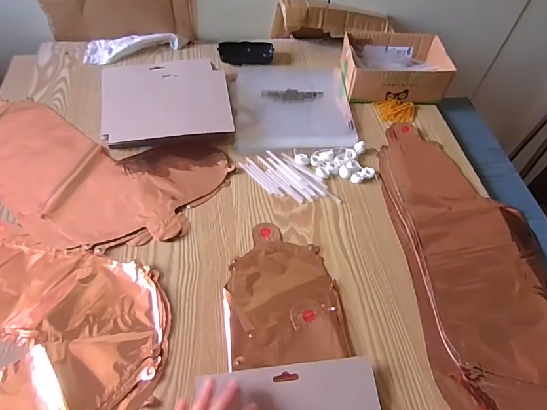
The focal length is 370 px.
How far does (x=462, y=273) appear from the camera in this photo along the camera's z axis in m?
0.496

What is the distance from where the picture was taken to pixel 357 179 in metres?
0.590

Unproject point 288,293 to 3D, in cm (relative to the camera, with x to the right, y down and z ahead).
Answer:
(1.9, 11.3, 47.3)

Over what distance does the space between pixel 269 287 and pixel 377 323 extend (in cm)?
14.1

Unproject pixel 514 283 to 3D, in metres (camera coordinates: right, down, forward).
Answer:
(0.321, 0.104, 0.494)

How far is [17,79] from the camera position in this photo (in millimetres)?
711

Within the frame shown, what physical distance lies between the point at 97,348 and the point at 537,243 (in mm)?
624

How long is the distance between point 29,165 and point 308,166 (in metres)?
0.440

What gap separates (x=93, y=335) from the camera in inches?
17.12

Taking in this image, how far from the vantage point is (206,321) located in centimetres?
45.3

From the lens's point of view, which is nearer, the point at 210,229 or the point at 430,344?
the point at 430,344

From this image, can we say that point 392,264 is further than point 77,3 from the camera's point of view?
No

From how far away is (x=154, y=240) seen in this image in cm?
51.4

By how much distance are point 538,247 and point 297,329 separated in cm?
39.3

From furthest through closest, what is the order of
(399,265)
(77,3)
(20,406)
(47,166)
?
(77,3), (47,166), (399,265), (20,406)

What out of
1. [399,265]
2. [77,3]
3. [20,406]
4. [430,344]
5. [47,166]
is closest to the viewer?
[20,406]

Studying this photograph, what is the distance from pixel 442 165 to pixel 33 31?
1.139 meters

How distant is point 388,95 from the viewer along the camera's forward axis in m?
0.688

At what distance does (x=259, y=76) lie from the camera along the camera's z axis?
28.83 inches

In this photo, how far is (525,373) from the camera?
0.428 metres

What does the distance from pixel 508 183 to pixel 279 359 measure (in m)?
0.475

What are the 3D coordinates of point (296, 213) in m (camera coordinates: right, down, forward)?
(0.034, 0.012, 0.554)

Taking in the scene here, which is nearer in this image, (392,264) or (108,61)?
(392,264)
